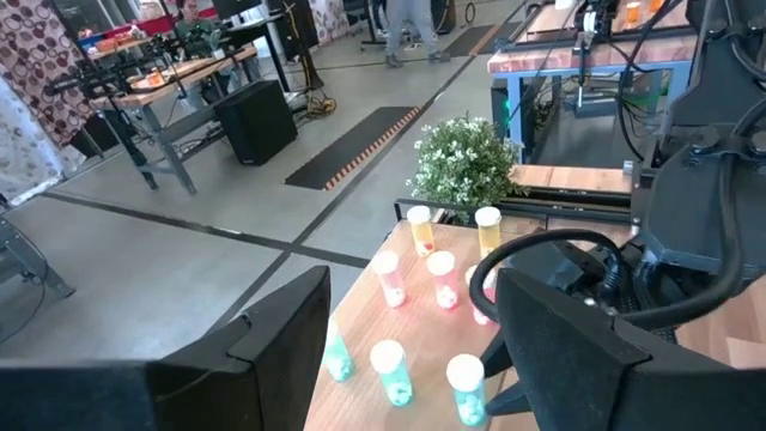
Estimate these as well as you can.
Q: Give the coordinates of the pale blue-green medicine bottle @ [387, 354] relative to where the fingertips meet when the gripper is closed, in inches, camera axes x right, y down, z forward.
A: (-0.3, 3.6, 8.0)
